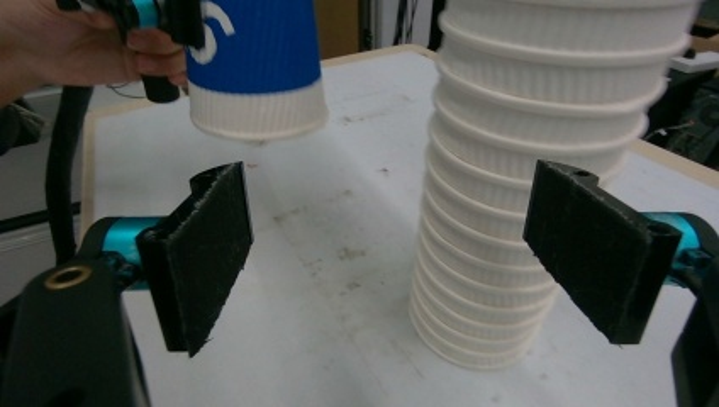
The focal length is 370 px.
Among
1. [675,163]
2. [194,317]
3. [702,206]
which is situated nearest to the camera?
[194,317]

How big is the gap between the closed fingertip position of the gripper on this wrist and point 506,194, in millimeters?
52

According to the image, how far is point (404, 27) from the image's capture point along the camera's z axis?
1.333 metres

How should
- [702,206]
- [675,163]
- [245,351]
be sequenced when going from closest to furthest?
[245,351] → [702,206] → [675,163]

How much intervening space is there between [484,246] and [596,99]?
0.069 m

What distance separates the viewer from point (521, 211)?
0.452 feet

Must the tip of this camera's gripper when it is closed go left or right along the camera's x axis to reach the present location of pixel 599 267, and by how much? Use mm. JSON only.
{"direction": "right", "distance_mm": 45}

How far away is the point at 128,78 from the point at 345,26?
1.921 m

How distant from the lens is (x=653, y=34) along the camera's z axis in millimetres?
98

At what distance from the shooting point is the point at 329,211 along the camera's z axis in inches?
12.71

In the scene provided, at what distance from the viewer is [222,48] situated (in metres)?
0.168

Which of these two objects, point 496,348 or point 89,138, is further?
point 89,138

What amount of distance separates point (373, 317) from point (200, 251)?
18.1 centimetres

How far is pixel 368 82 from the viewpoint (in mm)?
553

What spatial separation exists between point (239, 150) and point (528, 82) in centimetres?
35.0

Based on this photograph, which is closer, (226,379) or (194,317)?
(194,317)

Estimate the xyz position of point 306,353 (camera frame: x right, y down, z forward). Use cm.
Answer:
(-3.2, 9.0, 22.1)

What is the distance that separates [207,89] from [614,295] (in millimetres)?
180

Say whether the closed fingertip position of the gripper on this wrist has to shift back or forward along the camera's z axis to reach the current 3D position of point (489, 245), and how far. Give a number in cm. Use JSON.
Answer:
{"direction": "forward", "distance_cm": 3.9}

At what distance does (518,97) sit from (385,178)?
247 millimetres

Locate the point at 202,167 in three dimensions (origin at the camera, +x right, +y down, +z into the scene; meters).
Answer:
(-0.162, -0.037, 0.380)

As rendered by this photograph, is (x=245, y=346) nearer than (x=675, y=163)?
Yes

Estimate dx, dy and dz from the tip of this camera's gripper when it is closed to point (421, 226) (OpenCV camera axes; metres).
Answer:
(0.023, 0.006, 0.078)

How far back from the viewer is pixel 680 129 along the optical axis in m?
1.371

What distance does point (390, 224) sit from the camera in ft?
1.013

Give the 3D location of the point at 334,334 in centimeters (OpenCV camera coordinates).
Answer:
(-1.5, 8.2, 23.0)

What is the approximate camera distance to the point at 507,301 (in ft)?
0.559
